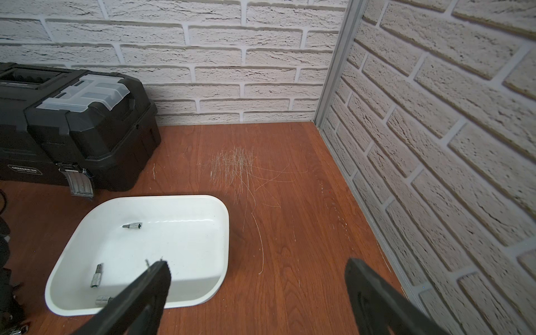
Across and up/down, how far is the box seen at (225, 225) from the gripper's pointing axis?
0.059 m to the left; 0.145 m down

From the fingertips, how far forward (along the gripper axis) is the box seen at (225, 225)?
0.183 m

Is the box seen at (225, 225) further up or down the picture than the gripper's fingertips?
up

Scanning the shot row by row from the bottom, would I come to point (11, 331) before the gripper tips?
yes

